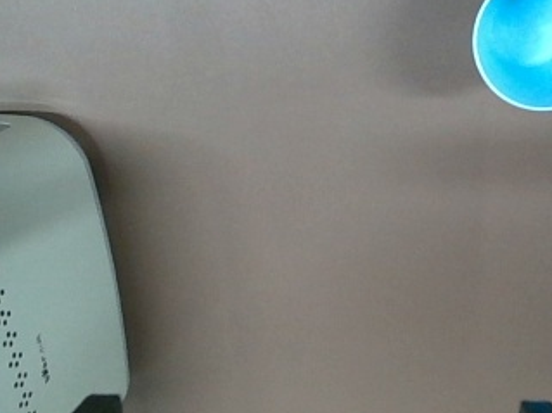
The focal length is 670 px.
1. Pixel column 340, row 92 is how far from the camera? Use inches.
17.7 in.
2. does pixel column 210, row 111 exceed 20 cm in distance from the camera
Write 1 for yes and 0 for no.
1
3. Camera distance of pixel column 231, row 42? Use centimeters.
45.4 cm.
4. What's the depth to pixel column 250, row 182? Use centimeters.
48.7 cm.
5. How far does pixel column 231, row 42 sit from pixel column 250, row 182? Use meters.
0.099 m.
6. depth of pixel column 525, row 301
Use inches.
18.8 in.
